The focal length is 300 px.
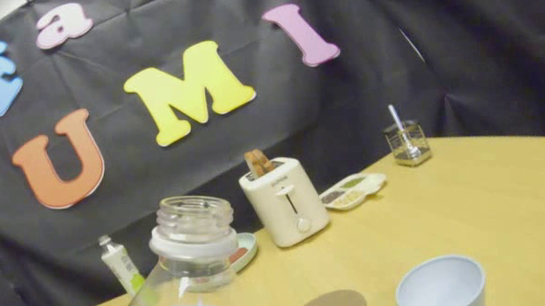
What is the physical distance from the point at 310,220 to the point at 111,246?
16.72 inches

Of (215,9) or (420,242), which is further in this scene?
(215,9)

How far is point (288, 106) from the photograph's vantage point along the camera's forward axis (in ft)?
3.004

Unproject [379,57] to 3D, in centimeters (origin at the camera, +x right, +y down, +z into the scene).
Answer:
(42.2, -42.0, 100.8)

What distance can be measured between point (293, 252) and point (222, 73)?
0.656 metres

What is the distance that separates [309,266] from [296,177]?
0.621ft

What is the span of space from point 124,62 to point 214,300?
0.985 metres

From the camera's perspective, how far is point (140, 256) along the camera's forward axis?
75.0 centimetres

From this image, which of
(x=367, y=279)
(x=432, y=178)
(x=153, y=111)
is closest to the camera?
(x=367, y=279)

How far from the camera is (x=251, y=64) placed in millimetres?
931

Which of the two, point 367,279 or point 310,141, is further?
point 310,141

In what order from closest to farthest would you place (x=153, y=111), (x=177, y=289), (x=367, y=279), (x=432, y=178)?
(x=177, y=289)
(x=367, y=279)
(x=432, y=178)
(x=153, y=111)

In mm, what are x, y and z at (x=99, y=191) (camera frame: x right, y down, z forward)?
(-508, 120, 767)

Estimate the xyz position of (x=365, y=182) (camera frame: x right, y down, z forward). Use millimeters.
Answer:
(244, 76, 739)

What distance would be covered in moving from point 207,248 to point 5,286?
38.66 inches

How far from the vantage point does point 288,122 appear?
0.908m

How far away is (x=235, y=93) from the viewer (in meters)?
0.905

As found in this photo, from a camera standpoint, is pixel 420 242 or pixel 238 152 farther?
pixel 238 152

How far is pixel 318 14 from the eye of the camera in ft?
3.300

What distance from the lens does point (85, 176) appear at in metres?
0.764

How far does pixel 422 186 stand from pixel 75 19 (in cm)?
124.9

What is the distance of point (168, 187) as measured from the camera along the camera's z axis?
0.812 meters

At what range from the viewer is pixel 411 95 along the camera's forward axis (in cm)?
101.0
